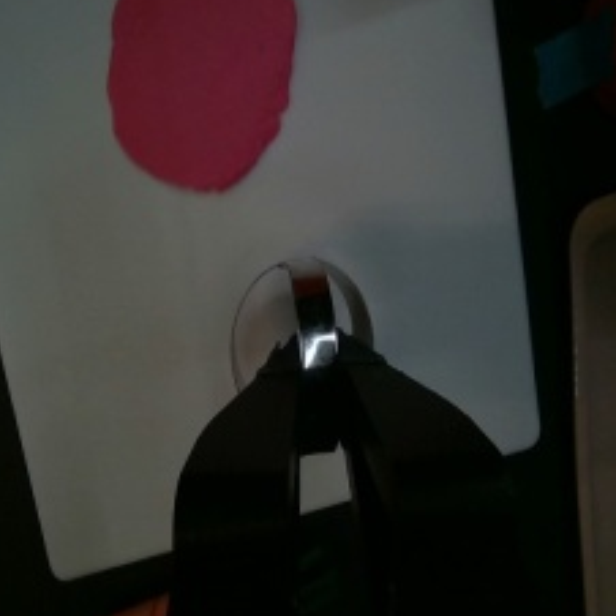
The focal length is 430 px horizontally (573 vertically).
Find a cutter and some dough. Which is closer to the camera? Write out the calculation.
Cutter: at (309, 322), depth ~ 11.0 cm
Dough: at (205, 66), depth ~ 20.8 cm
Compare the depths: 11.0 < 20.8
Closer to the camera: cutter
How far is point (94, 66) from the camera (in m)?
0.21
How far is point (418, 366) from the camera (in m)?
0.23
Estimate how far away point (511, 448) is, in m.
0.24
